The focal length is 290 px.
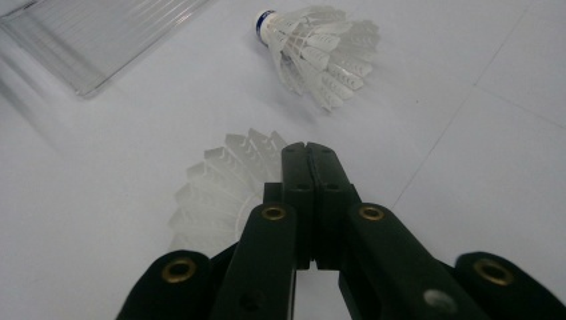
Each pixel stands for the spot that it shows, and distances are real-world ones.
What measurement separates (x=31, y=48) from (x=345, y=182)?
1.060 ft

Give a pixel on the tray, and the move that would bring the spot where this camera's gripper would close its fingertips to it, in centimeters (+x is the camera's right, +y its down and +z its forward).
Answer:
(100, 40), offset (-17.5, -11.5, 15.1)

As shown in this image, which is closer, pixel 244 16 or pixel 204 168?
pixel 204 168

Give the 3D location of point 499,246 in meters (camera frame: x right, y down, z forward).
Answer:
(0.131, 0.052, 0.174)

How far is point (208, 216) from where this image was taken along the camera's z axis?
0.621ft

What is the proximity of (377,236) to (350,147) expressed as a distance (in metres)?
0.146

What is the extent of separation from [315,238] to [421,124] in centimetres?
16.3

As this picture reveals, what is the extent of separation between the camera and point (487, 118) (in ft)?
0.690

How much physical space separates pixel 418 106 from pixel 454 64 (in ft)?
0.175

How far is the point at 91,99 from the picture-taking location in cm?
23.7

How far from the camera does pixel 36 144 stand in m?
0.221

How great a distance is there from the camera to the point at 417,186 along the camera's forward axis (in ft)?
0.628

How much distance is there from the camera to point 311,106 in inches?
8.73

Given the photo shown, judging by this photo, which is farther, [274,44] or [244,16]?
[244,16]

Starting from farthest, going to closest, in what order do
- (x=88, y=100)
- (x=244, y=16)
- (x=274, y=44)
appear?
1. (x=244, y=16)
2. (x=88, y=100)
3. (x=274, y=44)

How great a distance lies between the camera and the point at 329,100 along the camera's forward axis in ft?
0.726

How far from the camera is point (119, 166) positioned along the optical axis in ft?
0.687

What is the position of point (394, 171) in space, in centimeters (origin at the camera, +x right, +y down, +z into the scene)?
(7.6, 0.8, 19.6)
